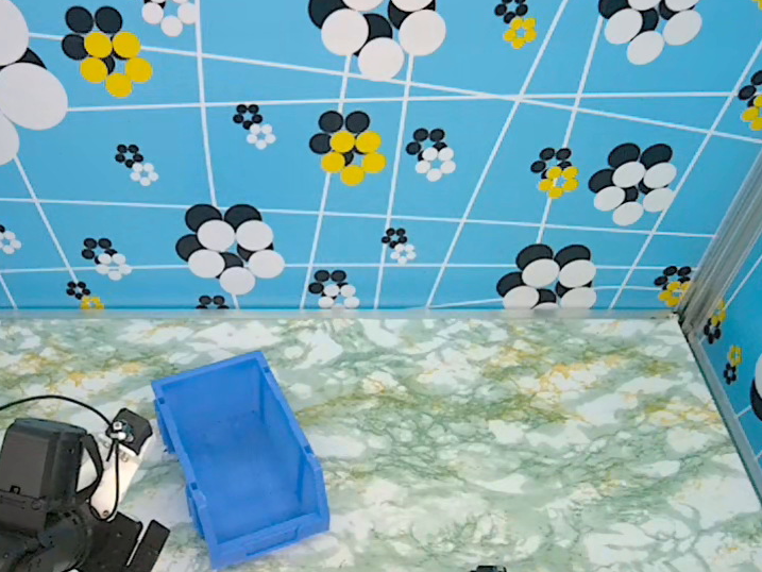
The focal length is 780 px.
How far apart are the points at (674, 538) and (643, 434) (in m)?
0.160
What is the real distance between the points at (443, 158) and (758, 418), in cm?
57.8
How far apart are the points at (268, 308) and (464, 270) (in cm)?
31.0
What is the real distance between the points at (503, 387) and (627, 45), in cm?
46.4
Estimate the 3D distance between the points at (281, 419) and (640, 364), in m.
0.579
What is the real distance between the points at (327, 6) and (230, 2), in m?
0.113
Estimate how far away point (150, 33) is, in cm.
92.9
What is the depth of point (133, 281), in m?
1.222
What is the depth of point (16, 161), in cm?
106.1
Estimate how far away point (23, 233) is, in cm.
115.3
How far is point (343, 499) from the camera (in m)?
1.020
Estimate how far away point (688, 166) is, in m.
1.058
